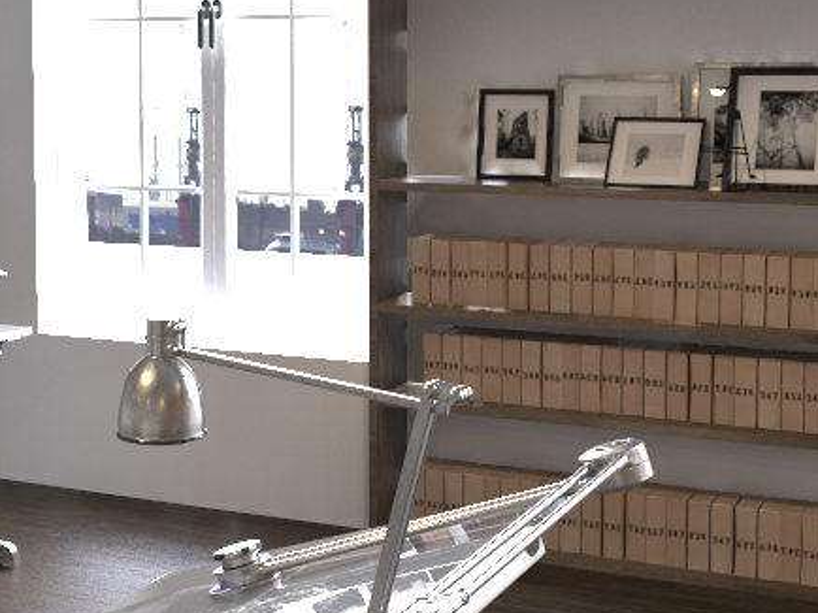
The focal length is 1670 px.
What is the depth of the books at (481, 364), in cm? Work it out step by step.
Edge pixels: (482, 335), (481, 401)
Physical size ≈ 22.9 cm
Size in pixels = √((482 - 481)² + (401 - 335)²) = 66 px
Distance = focal length · physical size / size in pixels = 1670 · 22.9 / 66 = 579.4 cm
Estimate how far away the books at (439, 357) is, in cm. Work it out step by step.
Edge pixels: (454, 330), (454, 384)
Physical size ≈ 18.6 cm
Size in pixels = 384 - 330 = 54 px
Distance = focal length · physical size / size in pixels = 1670 · 18.6 / 54 = 575.2 cm
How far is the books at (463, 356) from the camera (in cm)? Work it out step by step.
Edge pixels: (456, 332), (457, 383)
Physical size ≈ 17.7 cm
Size in pixels = √((457 - 456)² + (383 - 332)²) = 51 px
Distance = focal length · physical size / size in pixels = 1670 · 17.7 / 51 = 579.6 cm
